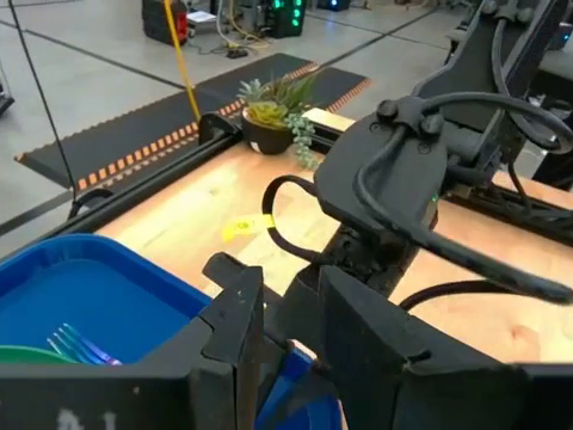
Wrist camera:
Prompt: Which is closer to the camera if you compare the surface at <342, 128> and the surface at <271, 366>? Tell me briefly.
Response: The surface at <271, 366>, I think.

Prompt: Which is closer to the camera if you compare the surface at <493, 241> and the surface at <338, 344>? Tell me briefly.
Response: The surface at <338, 344>, I think.

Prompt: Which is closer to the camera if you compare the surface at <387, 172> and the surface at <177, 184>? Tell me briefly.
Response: The surface at <387, 172>, I think.

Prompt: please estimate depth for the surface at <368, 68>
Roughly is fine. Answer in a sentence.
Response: The surface at <368, 68> sits about 382 cm away.

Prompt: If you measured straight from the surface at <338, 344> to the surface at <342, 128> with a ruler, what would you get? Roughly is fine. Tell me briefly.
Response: Just about 70 cm.

